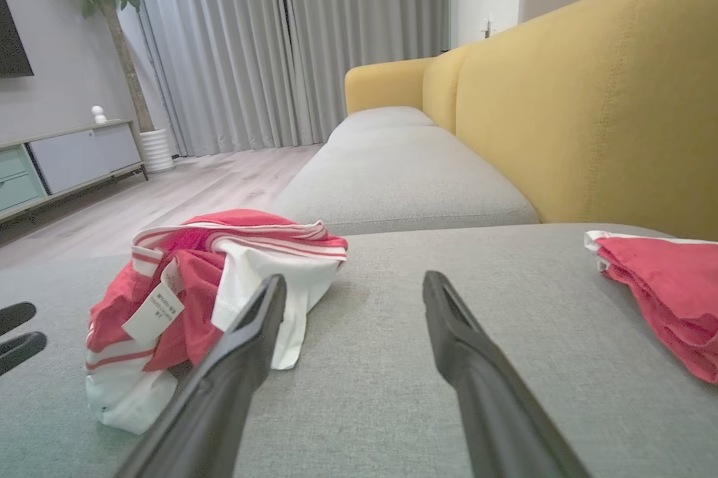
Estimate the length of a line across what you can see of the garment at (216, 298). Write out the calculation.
Real span ≈ 20.7 cm
Edges: (88, 355), (345, 243)
Span in the image = √((345 - 88)² + (355 - 243)²) = 280 px
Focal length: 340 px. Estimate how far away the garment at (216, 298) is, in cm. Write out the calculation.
Depth = focal length · real span / span in the image = 340 · 20.7 / 280 = 25.1 cm
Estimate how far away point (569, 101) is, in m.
0.569
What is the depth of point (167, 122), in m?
3.728
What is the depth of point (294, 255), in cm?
29.7
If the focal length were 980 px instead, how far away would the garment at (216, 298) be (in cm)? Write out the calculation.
Depth = focal length · real span / span in the image = 980 · 20.7 / 280 = 72.5 cm
